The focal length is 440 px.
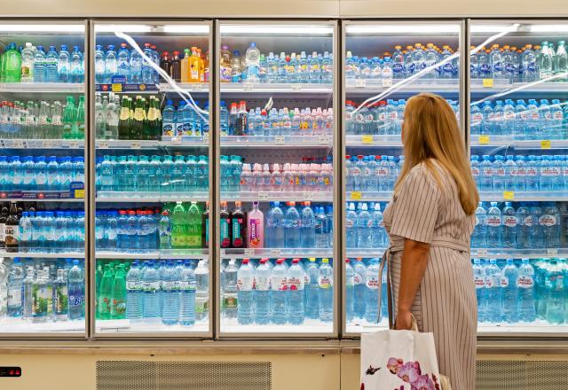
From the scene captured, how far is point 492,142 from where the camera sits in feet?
9.48

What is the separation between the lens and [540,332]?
110 inches

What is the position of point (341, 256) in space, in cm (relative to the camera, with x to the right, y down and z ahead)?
(36, 39, 278)

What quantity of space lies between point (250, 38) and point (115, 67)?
98cm

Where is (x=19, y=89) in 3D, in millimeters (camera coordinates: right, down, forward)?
(-1733, -696, 2914)

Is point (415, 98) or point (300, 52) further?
point (300, 52)

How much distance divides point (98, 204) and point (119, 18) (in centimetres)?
134

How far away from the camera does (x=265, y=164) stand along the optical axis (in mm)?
3131

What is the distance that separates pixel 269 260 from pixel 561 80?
2.40 meters

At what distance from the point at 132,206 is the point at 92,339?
0.95 m

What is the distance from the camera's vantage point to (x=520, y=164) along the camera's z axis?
3062 mm

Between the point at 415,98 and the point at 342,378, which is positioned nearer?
the point at 415,98

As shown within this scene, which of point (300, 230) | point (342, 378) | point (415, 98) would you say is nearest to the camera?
point (415, 98)

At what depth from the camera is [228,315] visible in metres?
3.12

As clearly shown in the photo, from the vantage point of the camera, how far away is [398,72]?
312cm

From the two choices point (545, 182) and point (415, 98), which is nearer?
point (415, 98)

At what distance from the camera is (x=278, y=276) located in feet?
10.3

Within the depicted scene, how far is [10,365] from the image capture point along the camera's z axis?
2.71m

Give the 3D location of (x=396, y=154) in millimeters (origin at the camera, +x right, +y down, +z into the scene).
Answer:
(837, -301, 3311)

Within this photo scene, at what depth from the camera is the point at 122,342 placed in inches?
109

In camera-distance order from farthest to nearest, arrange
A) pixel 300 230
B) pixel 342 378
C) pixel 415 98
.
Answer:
pixel 300 230 → pixel 342 378 → pixel 415 98

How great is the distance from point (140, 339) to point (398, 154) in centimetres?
219

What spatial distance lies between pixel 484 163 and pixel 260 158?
158cm
